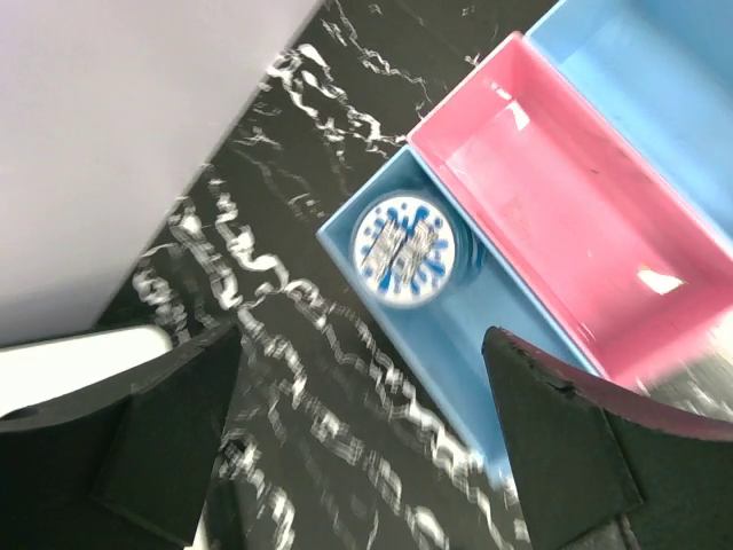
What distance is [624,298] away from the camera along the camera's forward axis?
26.1 centimetres

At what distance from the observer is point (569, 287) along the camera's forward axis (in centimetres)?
27.3

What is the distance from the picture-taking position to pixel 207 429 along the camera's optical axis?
121 mm

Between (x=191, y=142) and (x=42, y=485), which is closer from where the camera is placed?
(x=42, y=485)

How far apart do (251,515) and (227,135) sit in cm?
32.5

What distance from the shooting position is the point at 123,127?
0.31 metres

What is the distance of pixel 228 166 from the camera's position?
0.38 m

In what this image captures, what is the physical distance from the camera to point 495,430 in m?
0.26

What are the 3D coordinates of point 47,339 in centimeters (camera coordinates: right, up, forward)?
(-24.4, -4.6, 33.5)

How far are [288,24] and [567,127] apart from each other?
0.22m

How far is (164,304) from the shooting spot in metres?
0.41

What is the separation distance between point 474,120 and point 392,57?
91 millimetres

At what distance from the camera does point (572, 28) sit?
23.9 centimetres

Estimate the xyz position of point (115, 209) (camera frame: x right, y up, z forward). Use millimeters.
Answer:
(-206, 57, 361)

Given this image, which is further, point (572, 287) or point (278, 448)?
point (278, 448)

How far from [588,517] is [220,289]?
350mm

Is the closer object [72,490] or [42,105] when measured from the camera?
[72,490]

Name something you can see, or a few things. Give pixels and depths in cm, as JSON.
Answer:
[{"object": "round blue-and-white roll", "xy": [403, 250], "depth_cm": 24.1}, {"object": "blue bin", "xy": [472, 312], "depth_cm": 29.8}, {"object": "pink bin", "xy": [574, 230], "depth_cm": 27.2}]
